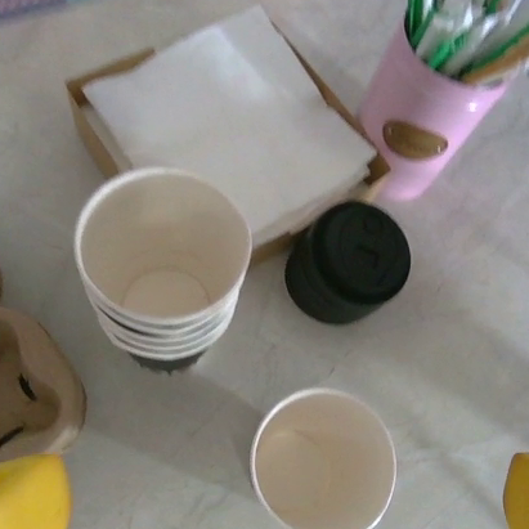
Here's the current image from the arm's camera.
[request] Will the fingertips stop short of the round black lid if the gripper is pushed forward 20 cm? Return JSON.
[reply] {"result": true}
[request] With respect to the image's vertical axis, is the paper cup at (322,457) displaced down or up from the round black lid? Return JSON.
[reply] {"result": "down"}
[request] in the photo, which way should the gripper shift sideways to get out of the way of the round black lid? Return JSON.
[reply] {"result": "left"}
